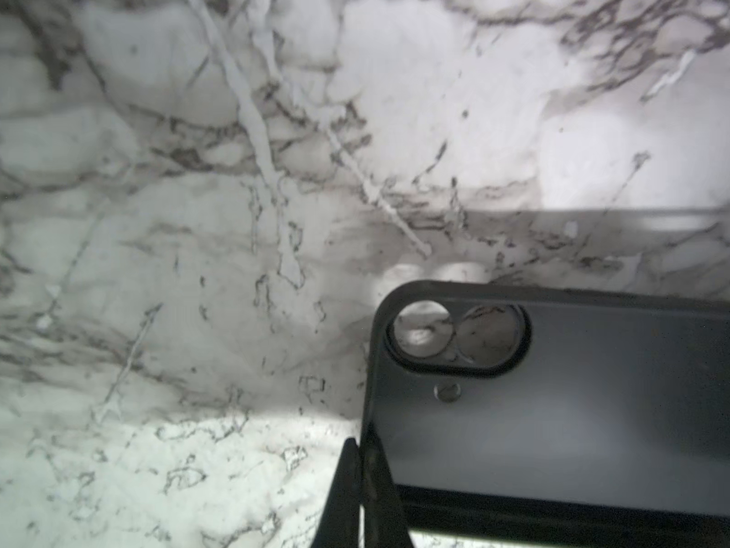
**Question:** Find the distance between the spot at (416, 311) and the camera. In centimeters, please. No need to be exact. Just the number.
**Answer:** 10

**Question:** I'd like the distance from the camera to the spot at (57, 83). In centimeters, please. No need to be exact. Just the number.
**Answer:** 7

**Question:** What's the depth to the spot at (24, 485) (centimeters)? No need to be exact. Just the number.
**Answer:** 10

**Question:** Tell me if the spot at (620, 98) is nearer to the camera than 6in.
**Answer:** yes

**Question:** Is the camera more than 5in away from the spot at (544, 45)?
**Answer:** no

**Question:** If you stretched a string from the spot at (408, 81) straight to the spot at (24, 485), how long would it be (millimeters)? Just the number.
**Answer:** 170

